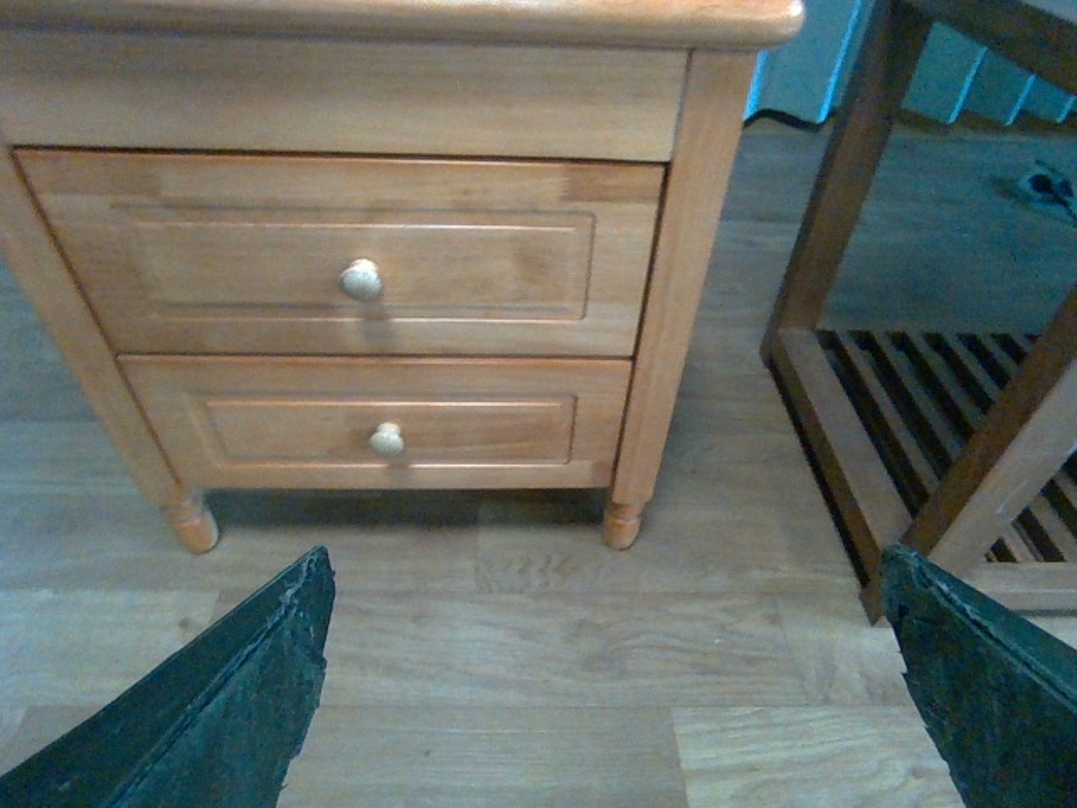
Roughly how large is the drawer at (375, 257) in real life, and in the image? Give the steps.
Actual size ≈ 36.3 cm
Edges: (64, 250), (649, 264)
Size in pixels = √((649 − 64)² + (264 − 250)²) = 585 px
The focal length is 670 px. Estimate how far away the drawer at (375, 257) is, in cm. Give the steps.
Depth = focal length × actual size / size in pixels = 670 × 36.3 / 585 = 41.6 cm
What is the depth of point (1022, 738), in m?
0.073
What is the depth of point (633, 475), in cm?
59.4
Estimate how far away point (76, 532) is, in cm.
66.9
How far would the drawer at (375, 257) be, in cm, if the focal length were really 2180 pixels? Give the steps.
Depth = focal length × actual size / size in pixels = 2180 × 36.3 / 585 = 135.3 cm
